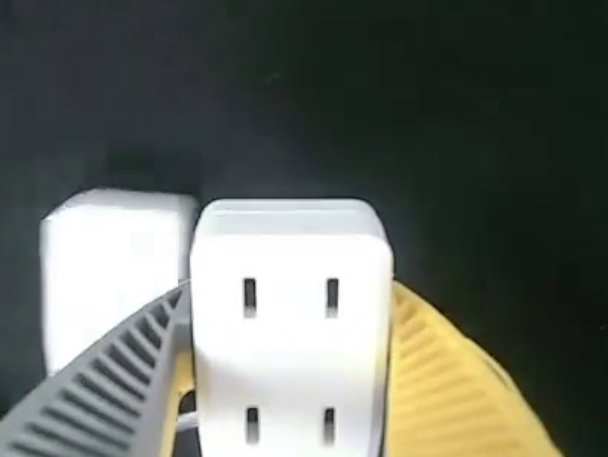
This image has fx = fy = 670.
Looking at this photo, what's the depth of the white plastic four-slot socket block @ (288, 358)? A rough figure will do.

5 in

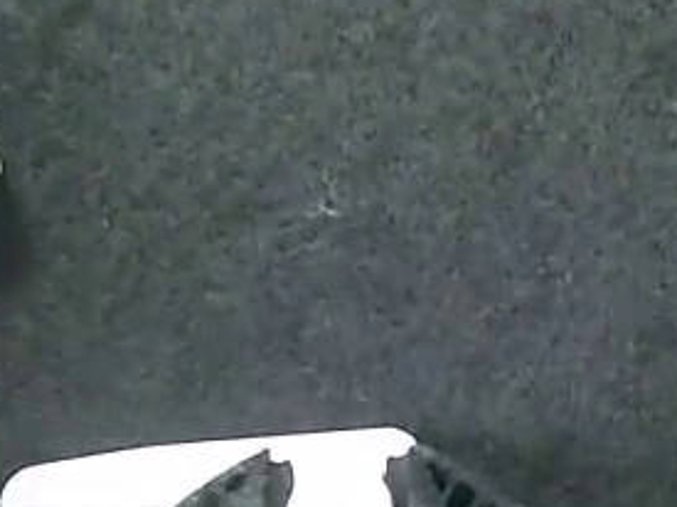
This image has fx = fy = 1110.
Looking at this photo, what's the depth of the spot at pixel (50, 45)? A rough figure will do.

6 in

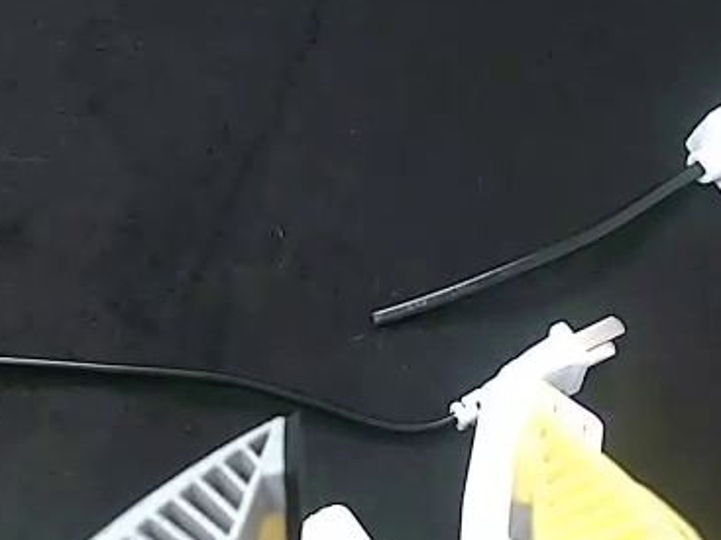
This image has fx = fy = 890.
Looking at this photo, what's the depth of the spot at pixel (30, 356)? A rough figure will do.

9 in

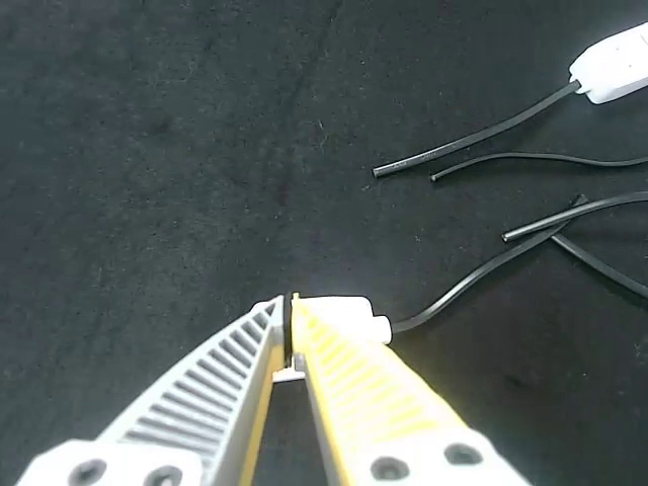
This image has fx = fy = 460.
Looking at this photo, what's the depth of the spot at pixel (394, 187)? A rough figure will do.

9 in

